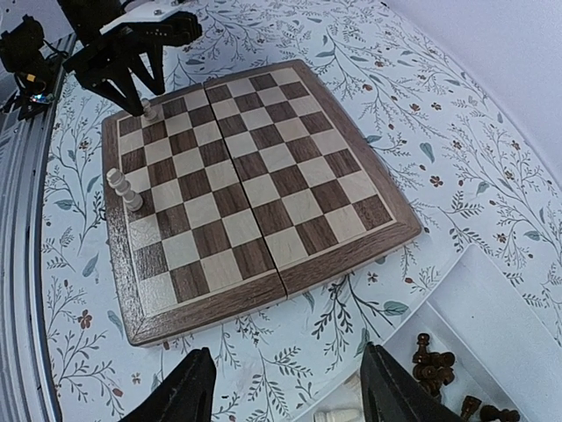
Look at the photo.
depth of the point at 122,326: 24 cm
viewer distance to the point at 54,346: 22 cm
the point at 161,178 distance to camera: 29 cm
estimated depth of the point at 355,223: 27 cm
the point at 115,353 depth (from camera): 23 cm
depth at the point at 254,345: 24 cm
